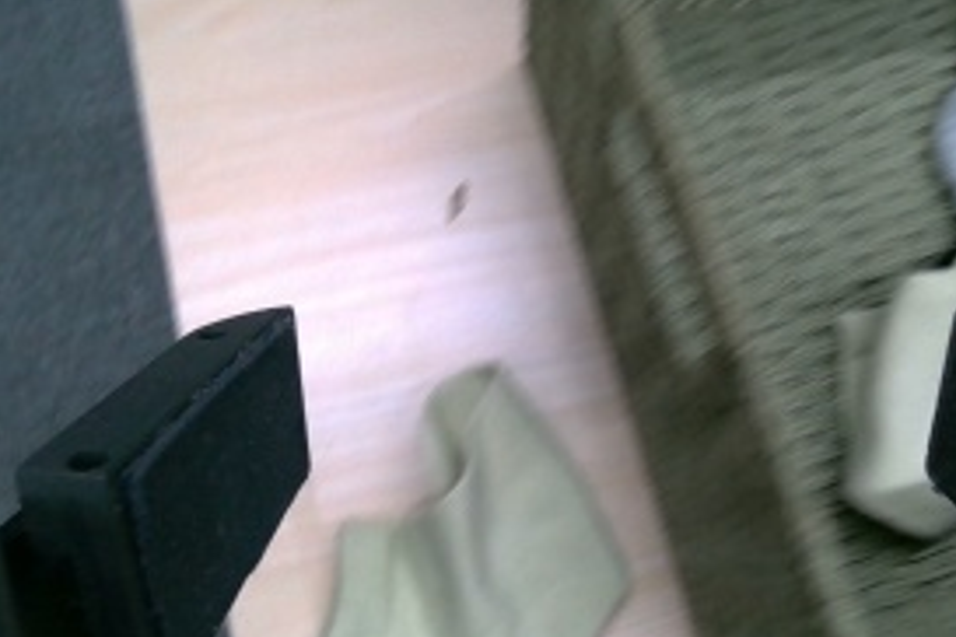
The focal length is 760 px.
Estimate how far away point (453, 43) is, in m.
0.33
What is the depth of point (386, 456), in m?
0.27
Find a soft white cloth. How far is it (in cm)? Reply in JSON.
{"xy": [894, 337], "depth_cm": 26.0}
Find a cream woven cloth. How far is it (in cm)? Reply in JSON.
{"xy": [481, 593], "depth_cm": 25.9}
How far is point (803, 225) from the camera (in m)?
0.31
